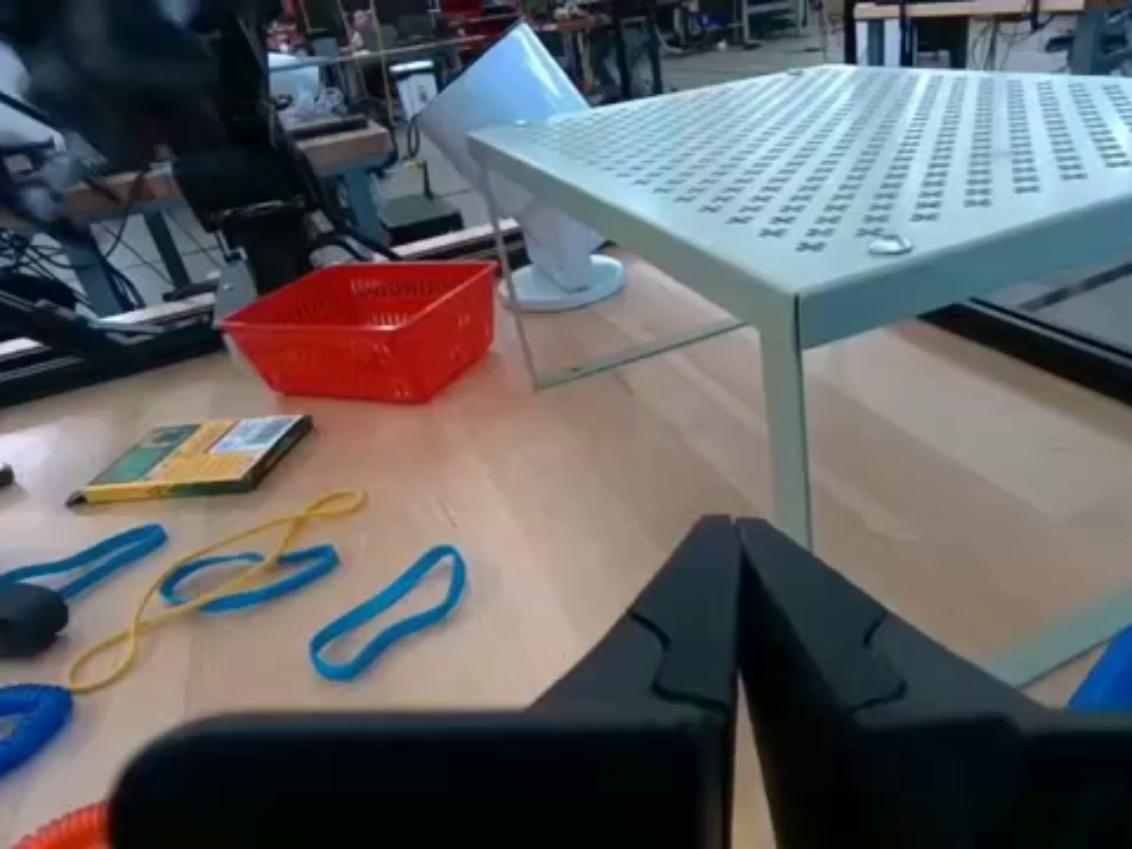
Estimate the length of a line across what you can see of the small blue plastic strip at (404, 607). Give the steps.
Actual size ≈ 6.7 cm
Edges: (317, 671), (464, 564)
Apparent size = √((464 − 317)² + (671 − 564)²) = 182 px
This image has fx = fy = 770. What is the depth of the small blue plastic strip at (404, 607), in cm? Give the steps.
Distance = focal length × actual size ÷ apparent size = 770 × 6.7 ÷ 182 = 28.3 cm
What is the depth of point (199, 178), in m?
0.543
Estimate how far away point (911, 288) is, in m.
0.168
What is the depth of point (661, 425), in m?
0.410
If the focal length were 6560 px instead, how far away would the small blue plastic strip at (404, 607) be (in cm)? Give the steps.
Distance = focal length × actual size ÷ apparent size = 6560 × 6.7 ÷ 182 = 241.5 cm
